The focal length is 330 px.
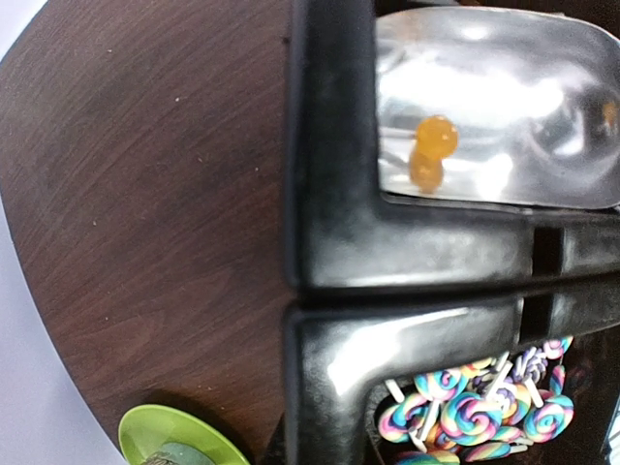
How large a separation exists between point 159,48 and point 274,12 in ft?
0.337

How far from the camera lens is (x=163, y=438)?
0.243 m

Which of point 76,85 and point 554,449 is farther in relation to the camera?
point 76,85

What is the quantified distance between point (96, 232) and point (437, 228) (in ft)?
0.962

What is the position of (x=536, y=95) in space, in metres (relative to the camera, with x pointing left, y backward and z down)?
(-0.096, -0.112, -0.065)

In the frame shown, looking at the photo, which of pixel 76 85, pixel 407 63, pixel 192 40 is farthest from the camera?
pixel 76 85

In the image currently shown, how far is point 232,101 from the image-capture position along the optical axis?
215mm

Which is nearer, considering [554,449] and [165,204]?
[554,449]

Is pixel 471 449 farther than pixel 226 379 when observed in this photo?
No

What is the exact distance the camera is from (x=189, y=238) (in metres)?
0.229

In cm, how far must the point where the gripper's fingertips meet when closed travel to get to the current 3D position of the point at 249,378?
15.9

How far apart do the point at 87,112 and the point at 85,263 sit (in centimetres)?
14.1

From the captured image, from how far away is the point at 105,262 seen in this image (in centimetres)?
24.4

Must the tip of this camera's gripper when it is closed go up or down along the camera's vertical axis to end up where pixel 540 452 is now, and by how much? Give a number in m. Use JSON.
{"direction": "down", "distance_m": 0.057}

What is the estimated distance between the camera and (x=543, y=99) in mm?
111

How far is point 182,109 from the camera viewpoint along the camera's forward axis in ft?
0.725

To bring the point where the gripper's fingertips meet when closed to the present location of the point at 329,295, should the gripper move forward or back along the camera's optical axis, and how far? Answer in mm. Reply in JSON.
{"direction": "back", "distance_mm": 52}

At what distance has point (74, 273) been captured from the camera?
0.252 meters

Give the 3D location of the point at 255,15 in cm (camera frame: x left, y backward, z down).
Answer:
(4.9, -20.6, -17.4)

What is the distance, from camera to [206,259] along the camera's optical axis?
0.749ft

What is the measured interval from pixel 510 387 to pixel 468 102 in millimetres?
119

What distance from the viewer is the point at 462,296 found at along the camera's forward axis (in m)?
0.044

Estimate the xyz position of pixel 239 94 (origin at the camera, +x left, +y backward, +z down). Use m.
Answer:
(0.057, -0.214, -0.106)

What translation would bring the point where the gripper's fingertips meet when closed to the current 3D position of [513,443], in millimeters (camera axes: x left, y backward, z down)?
(-92, -23, 42)

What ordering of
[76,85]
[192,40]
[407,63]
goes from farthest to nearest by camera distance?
[76,85] → [192,40] → [407,63]

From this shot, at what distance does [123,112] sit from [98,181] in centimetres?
6.4

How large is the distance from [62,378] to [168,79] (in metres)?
0.332
